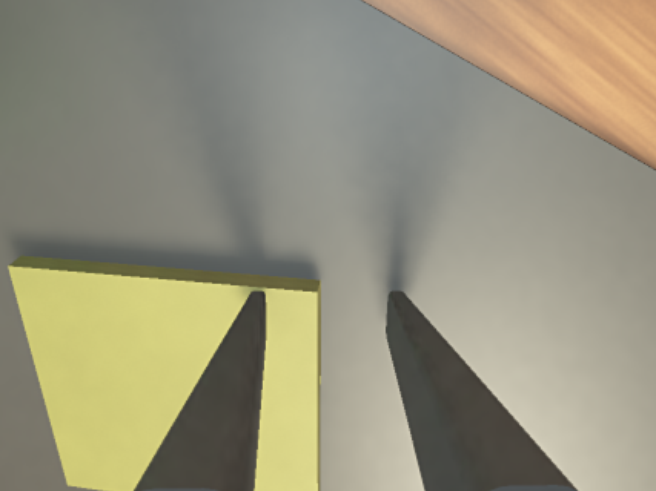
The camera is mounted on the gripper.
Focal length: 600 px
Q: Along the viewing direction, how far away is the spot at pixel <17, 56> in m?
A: 0.164
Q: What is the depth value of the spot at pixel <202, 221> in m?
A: 0.180
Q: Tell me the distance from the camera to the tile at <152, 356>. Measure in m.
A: 0.199
